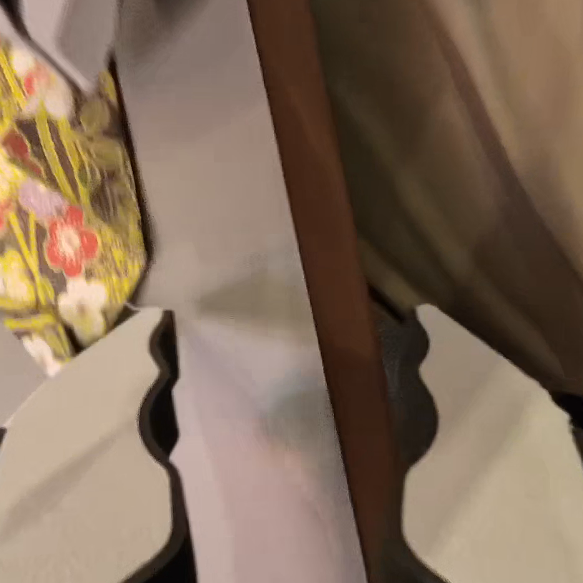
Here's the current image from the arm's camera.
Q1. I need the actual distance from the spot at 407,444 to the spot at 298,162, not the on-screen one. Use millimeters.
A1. The direct distance between the spot at 407,444 and the spot at 298,162 works out to 67 mm.

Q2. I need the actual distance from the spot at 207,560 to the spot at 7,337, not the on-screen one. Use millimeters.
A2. The direct distance between the spot at 207,560 and the spot at 7,337 works out to 101 mm.

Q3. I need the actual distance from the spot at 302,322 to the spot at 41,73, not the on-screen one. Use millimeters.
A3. The direct distance between the spot at 302,322 and the spot at 41,73 works out to 98 mm.

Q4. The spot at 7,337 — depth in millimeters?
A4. Relative to the camera, the spot at 7,337 sits at a depth of 194 mm.

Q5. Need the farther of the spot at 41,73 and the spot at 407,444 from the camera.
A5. Of the spot at 41,73 and the spot at 407,444, the more distant from the viewpoint is the spot at 41,73.

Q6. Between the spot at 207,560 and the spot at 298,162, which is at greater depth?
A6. Looking at the spot at 207,560 and the spot at 298,162, the one further back is the spot at 207,560.

